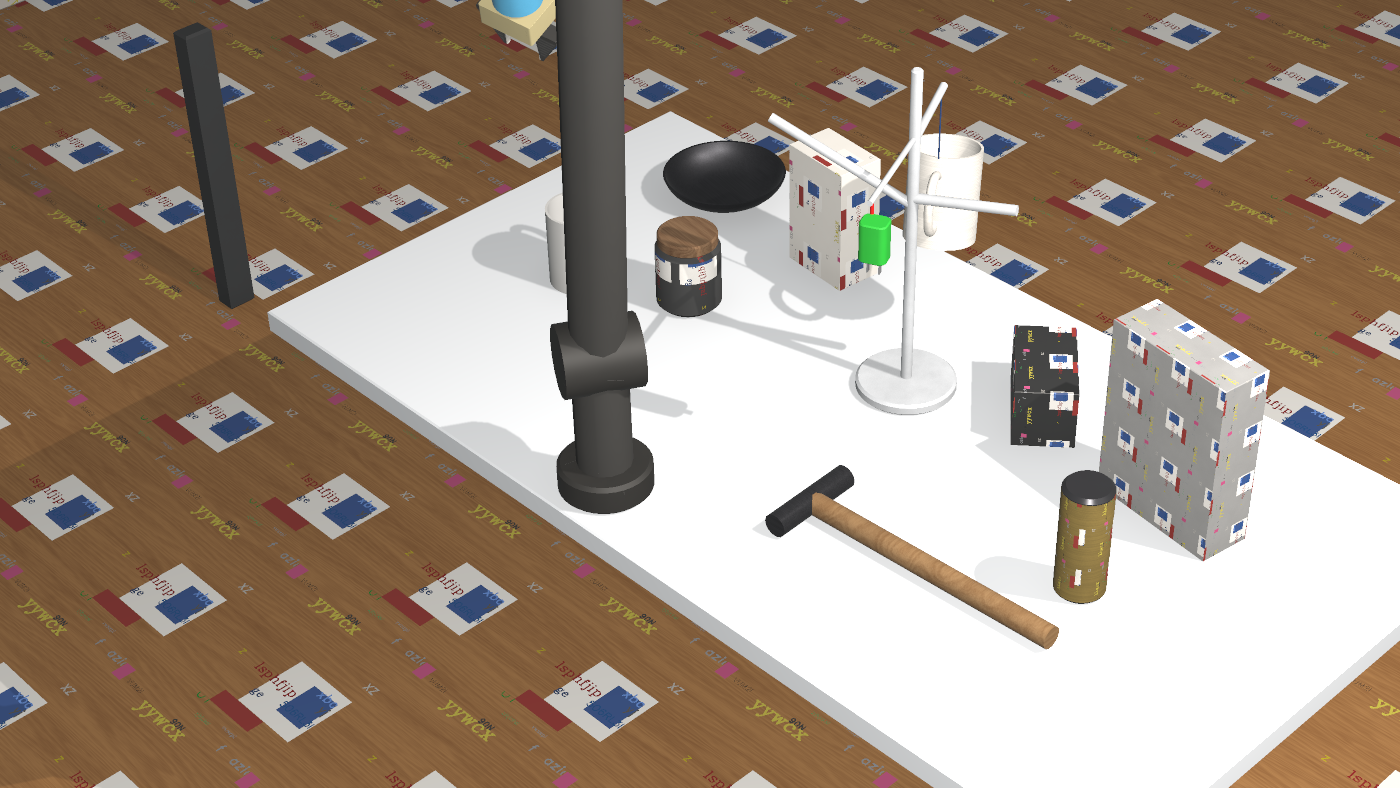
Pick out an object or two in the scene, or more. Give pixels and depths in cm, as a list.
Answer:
- box (830, 209): 277.2 cm

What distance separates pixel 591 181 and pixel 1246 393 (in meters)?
0.67

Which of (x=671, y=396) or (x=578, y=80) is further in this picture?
(x=671, y=396)

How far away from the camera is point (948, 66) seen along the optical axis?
4.54 meters

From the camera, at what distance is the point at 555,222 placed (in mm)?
2777

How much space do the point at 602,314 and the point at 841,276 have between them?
0.53m

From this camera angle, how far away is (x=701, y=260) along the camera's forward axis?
8.988ft

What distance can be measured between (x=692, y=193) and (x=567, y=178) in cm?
74.8

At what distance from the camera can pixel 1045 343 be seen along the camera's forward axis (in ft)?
8.55

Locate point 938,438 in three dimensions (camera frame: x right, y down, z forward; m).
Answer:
(0.259, 0.048, 2.594)

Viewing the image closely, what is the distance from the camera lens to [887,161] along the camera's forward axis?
4.27 m

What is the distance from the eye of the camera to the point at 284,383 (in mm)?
3774

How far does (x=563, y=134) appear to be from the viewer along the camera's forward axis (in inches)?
87.73

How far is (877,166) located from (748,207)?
0.23 metres

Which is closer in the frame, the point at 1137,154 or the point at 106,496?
the point at 106,496

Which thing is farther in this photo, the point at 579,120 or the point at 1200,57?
the point at 1200,57

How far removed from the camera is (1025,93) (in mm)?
4454

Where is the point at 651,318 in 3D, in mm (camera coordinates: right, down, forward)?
(-56, -88, 2788)
